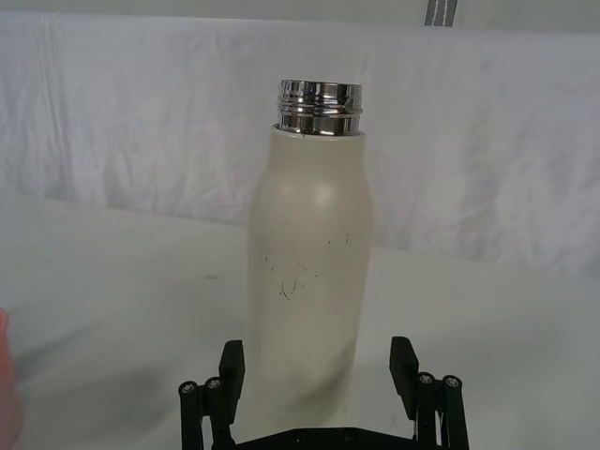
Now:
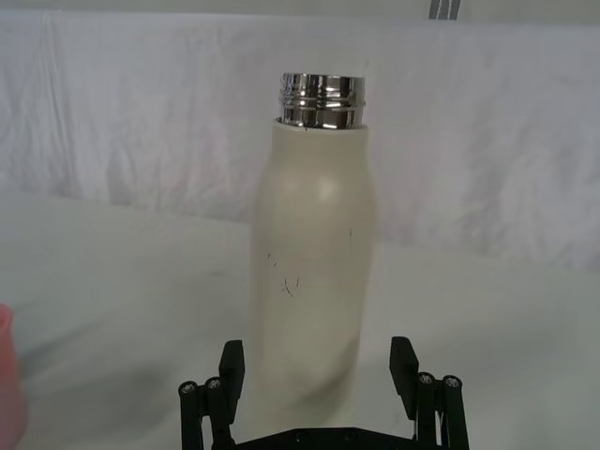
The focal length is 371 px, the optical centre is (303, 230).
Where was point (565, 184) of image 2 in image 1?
[560, 189]
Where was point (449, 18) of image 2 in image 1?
[445, 24]
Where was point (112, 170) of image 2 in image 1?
[109, 172]
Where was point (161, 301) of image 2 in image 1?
[158, 304]
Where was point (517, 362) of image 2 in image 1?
[513, 365]
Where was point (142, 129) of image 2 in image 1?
[139, 132]
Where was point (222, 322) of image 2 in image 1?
[220, 325]
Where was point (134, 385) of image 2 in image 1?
[131, 388]
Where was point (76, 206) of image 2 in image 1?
[72, 209]
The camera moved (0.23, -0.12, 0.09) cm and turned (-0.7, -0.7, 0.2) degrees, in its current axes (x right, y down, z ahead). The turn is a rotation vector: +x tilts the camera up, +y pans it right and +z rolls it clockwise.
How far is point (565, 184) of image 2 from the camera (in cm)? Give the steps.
Same point in image 1: (560, 189)
Lens distortion: small
With the camera's turn undone = (560, 189) rotated by (0.7, 0.7, -0.2) degrees = (567, 183)
Parallax in x = 567 - 565 = 2 px, too small to triangulate
Depth ≈ 51.0 cm
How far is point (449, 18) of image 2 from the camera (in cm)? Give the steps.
Same point in image 1: (445, 24)
Lens distortion: small
With the camera's turn undone = (445, 24) rotated by (0.7, 0.7, -0.2) degrees = (450, 17)
Parallax in x = 450 - 449 = 1 px, too small to triangulate
Depth ≈ 61.6 cm
